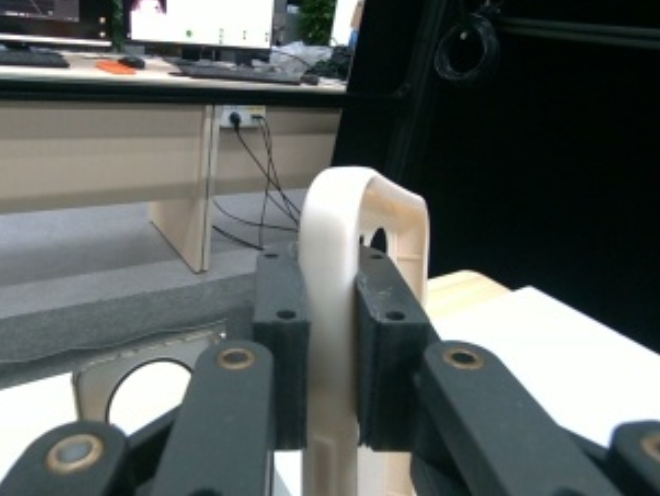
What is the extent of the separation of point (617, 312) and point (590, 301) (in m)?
0.060

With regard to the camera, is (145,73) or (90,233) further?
(90,233)

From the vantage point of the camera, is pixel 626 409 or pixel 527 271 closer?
pixel 626 409

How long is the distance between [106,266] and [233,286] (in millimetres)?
515

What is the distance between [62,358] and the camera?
1.334 meters

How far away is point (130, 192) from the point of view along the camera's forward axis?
1.580m

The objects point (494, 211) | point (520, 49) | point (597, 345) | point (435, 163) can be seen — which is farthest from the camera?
point (435, 163)

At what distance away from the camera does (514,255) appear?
1373 millimetres

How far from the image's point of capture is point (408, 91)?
4.803ft

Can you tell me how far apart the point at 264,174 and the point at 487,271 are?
2.847ft

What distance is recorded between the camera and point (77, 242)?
1.946 metres

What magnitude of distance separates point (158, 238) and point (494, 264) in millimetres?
1415

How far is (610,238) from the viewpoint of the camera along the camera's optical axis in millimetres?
1190

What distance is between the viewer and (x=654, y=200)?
1117 mm

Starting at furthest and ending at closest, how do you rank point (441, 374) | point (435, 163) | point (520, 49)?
1. point (435, 163)
2. point (520, 49)
3. point (441, 374)

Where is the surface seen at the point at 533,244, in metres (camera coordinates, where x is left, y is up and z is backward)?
(-0.539, 0.008, -1.329)

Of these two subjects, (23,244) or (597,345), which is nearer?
(597,345)

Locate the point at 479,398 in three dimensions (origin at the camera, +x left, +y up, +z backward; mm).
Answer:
(-19, -20, -64)

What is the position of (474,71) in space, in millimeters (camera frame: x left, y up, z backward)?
(-377, 465, -1298)

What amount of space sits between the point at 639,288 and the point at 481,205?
438 mm

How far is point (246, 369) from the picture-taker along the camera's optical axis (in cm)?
6.7

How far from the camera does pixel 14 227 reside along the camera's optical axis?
196.7 cm

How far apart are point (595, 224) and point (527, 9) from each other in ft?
1.873
